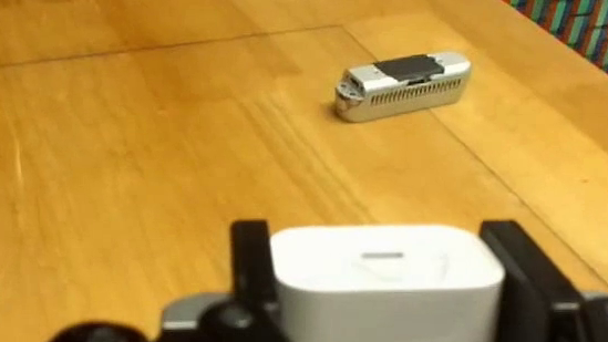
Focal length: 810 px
What's the spatial distance between the surface at (288, 13) and the surface at (253, 111)?
14.0 cm
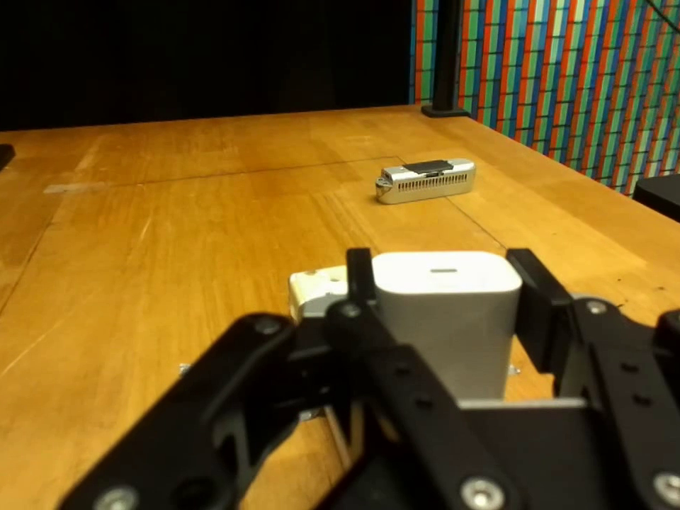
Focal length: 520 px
What's the spatial distance between the surface at (64, 389) and the block @ (316, 287)?
12.3 cm
